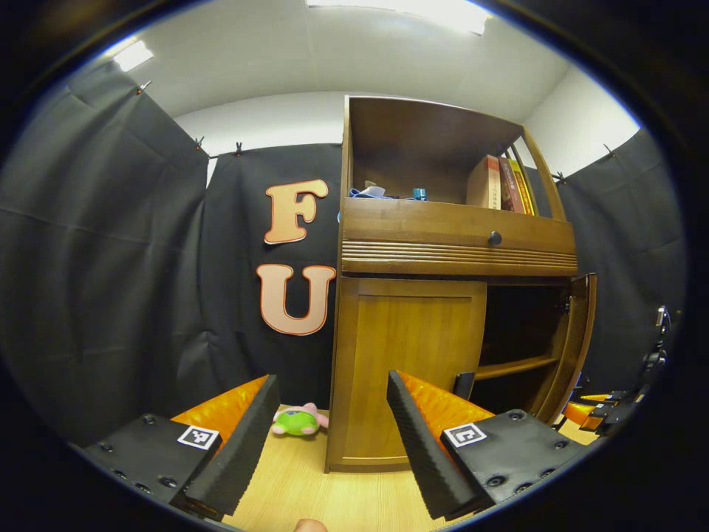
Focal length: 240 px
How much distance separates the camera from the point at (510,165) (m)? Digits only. 0.573
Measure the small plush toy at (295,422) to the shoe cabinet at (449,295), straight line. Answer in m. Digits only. 0.624
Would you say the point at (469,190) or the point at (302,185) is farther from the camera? point at (302,185)
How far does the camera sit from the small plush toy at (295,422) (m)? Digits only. 0.567
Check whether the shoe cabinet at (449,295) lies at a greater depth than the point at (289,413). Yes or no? No.
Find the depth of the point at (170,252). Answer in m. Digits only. 0.680
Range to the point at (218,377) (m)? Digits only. 0.789
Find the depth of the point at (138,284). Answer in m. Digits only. 0.510
